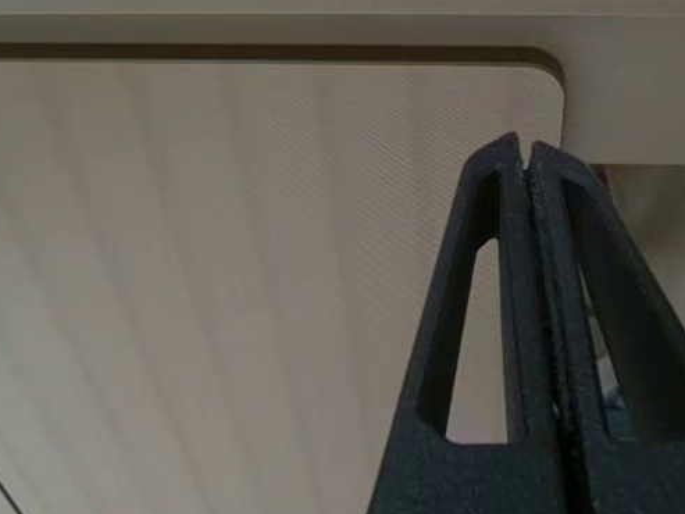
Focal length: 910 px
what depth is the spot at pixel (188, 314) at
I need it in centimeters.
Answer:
55.7 centimetres.
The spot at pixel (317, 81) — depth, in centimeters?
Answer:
42.0 centimetres.
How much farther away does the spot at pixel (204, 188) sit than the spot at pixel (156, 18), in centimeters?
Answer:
6.6 centimetres.
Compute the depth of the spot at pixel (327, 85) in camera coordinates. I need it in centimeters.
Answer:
42.0 centimetres.
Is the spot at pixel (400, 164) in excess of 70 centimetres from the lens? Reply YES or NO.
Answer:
NO.
